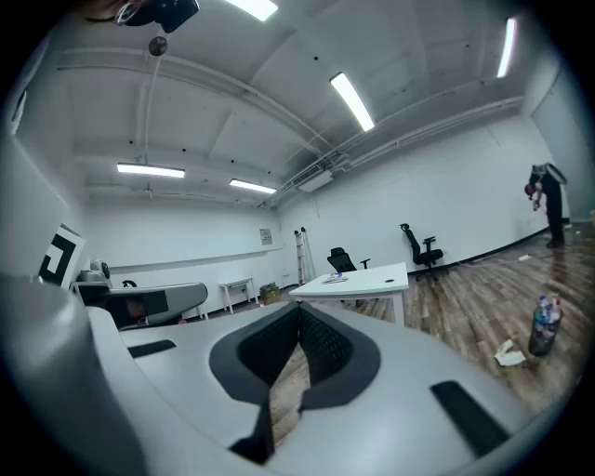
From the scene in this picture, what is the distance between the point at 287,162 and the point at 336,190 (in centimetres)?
148.4

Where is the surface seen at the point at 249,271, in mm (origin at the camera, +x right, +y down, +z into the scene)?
(-1483, 1056, 4013)

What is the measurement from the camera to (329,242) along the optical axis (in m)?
3.888

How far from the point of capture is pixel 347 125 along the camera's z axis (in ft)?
8.479

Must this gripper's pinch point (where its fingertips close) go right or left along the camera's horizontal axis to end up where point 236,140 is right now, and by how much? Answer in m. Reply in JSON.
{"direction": "left", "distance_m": 1.211}

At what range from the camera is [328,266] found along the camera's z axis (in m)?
3.928

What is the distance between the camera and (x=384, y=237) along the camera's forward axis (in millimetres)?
2932

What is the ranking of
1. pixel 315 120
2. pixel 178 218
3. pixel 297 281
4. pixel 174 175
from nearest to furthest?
pixel 174 175 → pixel 315 120 → pixel 178 218 → pixel 297 281

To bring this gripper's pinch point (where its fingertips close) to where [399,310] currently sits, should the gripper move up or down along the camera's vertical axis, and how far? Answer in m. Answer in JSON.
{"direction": "down", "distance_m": 0.376}

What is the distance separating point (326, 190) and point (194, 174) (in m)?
3.399

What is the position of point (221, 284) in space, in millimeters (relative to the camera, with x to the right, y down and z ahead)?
(-1917, 1196, 3133)

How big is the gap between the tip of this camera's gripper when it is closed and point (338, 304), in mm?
2594

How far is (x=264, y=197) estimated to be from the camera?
172.54 inches

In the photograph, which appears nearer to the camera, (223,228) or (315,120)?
(315,120)

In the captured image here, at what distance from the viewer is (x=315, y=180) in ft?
11.262

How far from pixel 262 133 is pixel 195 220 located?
267.0 centimetres

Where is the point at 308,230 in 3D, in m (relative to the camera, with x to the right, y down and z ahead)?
(0.274, -0.202, 4.359)

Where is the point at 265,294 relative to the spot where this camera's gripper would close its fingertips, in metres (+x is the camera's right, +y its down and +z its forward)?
(-0.983, 1.631, 3.783)

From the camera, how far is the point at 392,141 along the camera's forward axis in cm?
213.9

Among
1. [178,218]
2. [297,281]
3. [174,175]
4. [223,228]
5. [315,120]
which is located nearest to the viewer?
[174,175]

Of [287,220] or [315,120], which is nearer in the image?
[315,120]

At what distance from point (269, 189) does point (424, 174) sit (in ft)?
11.591

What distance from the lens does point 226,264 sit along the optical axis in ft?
11.689

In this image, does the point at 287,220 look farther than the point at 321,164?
Yes

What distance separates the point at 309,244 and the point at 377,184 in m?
2.531

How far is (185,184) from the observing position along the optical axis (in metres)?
2.749

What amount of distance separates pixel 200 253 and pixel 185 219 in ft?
3.071
